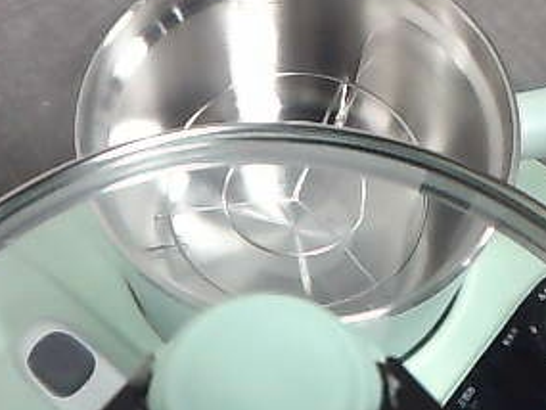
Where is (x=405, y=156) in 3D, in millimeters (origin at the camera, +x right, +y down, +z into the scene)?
(28, -10, 182)

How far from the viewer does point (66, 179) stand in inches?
6.90

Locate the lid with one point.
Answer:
[25,359]

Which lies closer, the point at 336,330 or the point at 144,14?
the point at 336,330

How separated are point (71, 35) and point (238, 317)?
413 millimetres

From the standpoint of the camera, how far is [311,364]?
0.110 metres

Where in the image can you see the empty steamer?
(292, 108)

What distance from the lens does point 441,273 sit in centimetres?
28.3

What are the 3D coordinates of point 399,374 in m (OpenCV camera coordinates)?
(0.017, 0.022, 0.116)

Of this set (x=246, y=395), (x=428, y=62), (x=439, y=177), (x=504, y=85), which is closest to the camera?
(x=246, y=395)

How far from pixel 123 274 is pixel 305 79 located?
11.2cm

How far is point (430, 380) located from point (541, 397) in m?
0.043

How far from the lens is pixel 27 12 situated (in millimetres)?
504

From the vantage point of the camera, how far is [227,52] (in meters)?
0.347

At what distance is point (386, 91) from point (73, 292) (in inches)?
5.76

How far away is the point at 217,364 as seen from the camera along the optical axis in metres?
0.110

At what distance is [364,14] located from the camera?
343 millimetres

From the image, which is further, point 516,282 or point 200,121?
point 516,282

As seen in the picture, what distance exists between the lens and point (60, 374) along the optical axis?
0.283m
